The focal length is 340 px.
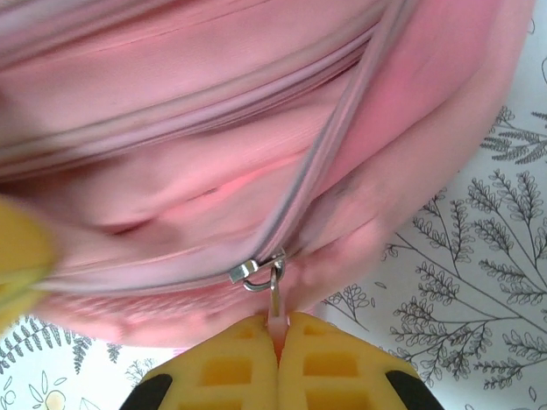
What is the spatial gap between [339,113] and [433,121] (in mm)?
40

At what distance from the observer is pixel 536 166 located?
14.3 cm

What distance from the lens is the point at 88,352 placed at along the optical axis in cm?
16.1

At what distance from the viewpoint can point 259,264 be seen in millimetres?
97

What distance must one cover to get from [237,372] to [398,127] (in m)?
0.08

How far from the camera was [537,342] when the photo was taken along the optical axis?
134 millimetres

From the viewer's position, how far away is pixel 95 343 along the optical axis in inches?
6.36

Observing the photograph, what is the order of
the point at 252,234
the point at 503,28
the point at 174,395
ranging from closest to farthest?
the point at 174,395, the point at 252,234, the point at 503,28

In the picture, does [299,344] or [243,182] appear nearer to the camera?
[299,344]

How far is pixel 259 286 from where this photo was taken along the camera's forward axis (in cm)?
9.9

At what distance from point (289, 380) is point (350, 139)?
6.8 centimetres

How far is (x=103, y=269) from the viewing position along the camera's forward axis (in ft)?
0.31

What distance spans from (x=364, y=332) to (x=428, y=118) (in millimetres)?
89

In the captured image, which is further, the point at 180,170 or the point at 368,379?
the point at 180,170

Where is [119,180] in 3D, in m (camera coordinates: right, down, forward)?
(-0.047, -0.008, 0.104)

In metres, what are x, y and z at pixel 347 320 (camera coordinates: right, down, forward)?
(0.032, 0.049, 0.146)

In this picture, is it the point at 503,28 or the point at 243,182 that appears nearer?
the point at 243,182

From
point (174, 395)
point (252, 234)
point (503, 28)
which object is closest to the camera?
point (174, 395)

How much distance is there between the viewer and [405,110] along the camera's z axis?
0.11 meters

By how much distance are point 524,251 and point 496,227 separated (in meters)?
0.01

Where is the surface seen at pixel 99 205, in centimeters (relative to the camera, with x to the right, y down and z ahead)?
(-5.3, 0.0, 10.4)

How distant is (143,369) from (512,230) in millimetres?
173

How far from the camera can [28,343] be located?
0.17 meters
